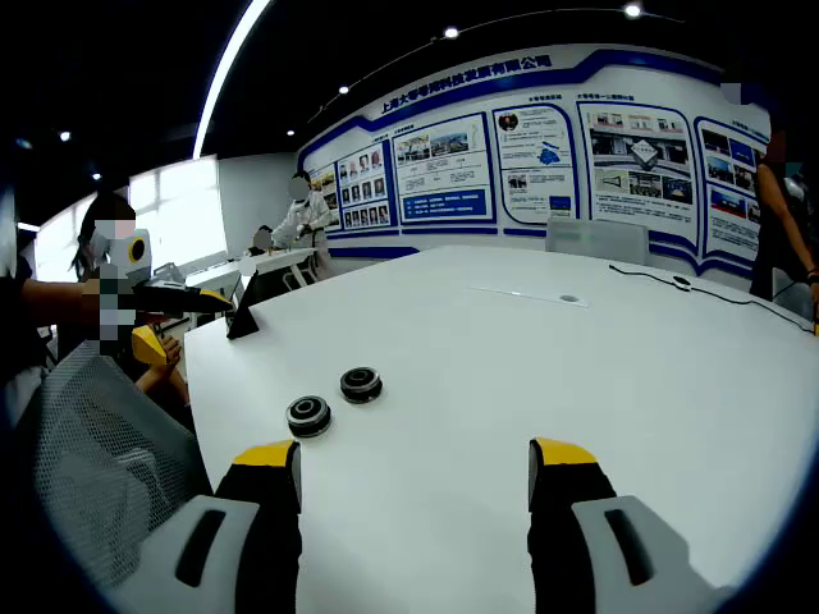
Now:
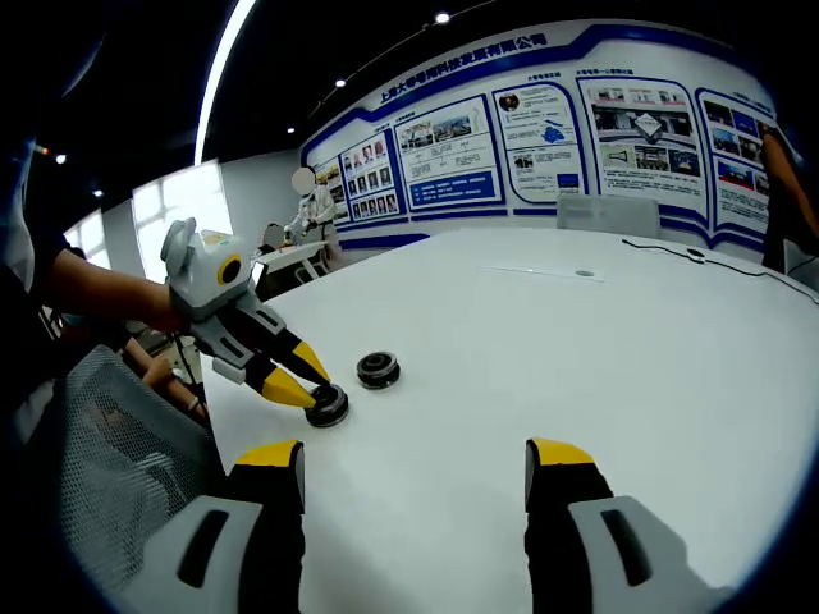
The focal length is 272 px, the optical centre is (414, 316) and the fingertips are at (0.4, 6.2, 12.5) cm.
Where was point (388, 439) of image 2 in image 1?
[369, 452]
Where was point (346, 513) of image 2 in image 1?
[331, 520]
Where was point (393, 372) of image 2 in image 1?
[376, 388]
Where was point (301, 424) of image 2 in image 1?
[284, 433]
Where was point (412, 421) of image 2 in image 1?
[393, 436]
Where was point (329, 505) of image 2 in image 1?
[315, 512]
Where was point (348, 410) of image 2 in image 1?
[330, 422]
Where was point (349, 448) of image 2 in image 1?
[333, 459]
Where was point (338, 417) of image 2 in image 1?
[321, 428]
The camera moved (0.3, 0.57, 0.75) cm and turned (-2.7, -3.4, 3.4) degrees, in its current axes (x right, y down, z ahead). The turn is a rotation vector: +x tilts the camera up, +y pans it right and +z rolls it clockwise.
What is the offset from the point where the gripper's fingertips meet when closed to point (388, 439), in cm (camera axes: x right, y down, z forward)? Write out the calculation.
In image 1: (369, 452)
Lens distortion: small
Corrected for the turn = (369, 452) rotated by (2.7, 3.4, -3.4) degrees = (394, 437)
Shift in x = 394 - 388 = 6 px, too small to triangulate
Depth by eye ≈ 19.8 cm
Right of the camera ≈ -2.1 cm
Down from the camera ≈ 9.7 cm
From the fingertips = (right, down, depth) - fingertips = (-2.1, 9.7, 19.8) - (0.4, 6.2, 12.5) = (-2.5, 3.5, 7.3) cm
Would the fingertips close on that exact spot? no
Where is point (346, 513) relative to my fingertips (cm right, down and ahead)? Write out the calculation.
In image 1: (331, 520)
Lens distortion: too large to triangulate
Depth by eye ≈ 13.8 cm
Right of the camera ≈ -4.5 cm
Down from the camera ≈ 12.8 cm
From the fingertips = (right, down, depth) - fingertips = (-4.5, 12.8, 13.8) - (0.4, 6.2, 12.5) = (-4.9, 6.6, 1.3) cm
Would the fingertips close on that exact spot? no
